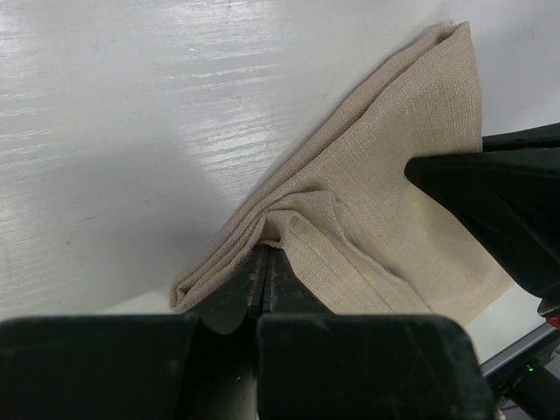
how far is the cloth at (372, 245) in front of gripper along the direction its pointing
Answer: 2.0 cm.
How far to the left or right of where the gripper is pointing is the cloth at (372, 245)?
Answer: 5.4 cm right.
